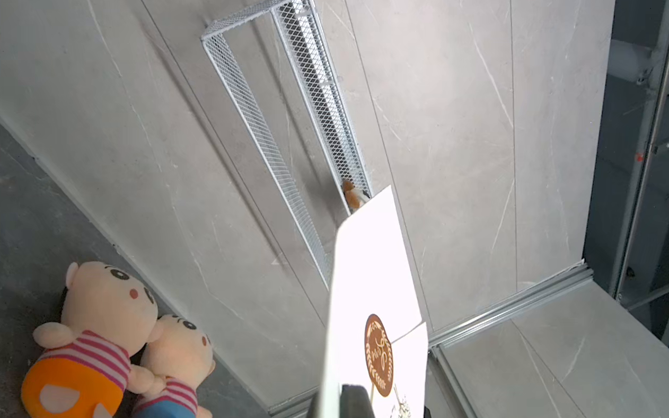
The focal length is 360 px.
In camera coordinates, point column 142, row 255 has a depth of 63.7 cm.
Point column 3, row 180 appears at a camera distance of 43.0 cm.
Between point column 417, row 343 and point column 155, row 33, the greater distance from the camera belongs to point column 155, row 33.
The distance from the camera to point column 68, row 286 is 40.5 cm.
